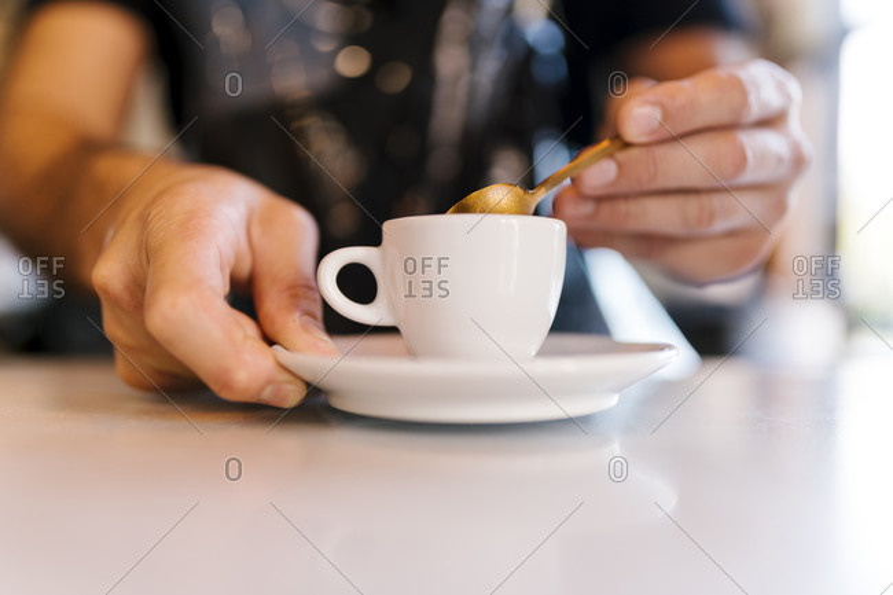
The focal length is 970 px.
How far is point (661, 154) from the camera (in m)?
0.411
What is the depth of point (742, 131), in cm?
43.0
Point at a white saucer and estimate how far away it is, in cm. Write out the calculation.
Position in the image: (477, 381)
Endpoints: (282, 364), (675, 356)
Size in the image = √((675 − 282)² + (364 − 356)²) = 393 px
Physical size ≈ 11.0 cm
Distance from the camera = focal length × physical size ÷ size in the image = 970 × 11.0 ÷ 393 = 27.2 cm
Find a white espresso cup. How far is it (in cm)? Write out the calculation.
Position in the image: (460, 282)
Endpoints: (320, 285), (562, 282)
Size in the image = √((562 − 320)² + (285 − 282)²) = 242 px
Physical size ≈ 7.8 cm
Distance from the camera = focal length × physical size ÷ size in the image = 970 × 7.8 ÷ 242 = 31.3 cm
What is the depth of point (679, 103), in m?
0.398
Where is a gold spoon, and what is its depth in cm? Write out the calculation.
Position in the image: (535, 195)
Endpoints: (447, 213), (625, 144)
Size in the image = √((625 − 447)² + (213 − 144)²) = 191 px
Physical size ≈ 6.8 cm
Distance from the camera = focal length × physical size ÷ size in the image = 970 × 6.8 ÷ 191 = 34.5 cm
